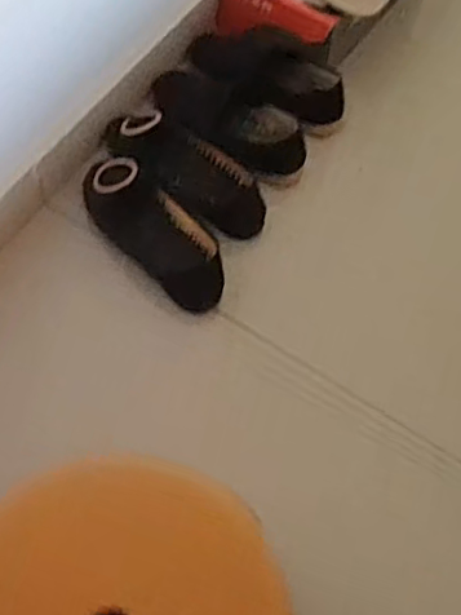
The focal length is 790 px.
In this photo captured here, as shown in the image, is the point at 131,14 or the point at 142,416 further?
the point at 131,14

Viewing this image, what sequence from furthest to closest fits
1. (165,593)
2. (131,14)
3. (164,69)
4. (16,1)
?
(164,69), (131,14), (16,1), (165,593)

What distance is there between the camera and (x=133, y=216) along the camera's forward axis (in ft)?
3.17

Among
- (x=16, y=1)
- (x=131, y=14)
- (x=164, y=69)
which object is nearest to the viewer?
(x=16, y=1)

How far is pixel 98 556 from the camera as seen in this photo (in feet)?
1.88

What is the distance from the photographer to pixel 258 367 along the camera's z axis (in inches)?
36.23

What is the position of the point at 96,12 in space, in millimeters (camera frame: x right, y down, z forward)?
(-161, -354, 909)

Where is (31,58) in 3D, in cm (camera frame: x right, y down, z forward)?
(-22.3, -27.9, 85.3)

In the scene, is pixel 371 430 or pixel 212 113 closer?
pixel 371 430

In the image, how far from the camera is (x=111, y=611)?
22.27 inches

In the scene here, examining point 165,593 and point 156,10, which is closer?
point 165,593

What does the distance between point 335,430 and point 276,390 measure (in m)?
0.08

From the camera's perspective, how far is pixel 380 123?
1.19 m

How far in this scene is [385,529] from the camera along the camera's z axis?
0.85m

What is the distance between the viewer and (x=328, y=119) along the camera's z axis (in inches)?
42.09

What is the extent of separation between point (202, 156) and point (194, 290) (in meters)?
0.19

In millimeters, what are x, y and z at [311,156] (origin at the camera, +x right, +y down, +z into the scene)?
(113, -210, 1088)

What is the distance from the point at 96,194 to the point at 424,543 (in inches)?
21.58

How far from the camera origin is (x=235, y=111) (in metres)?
1.04

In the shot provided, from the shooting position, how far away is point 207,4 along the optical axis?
3.552 feet

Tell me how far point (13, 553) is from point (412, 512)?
1.496 feet

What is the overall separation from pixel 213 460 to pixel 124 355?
0.15 m

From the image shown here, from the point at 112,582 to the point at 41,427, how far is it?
329 mm
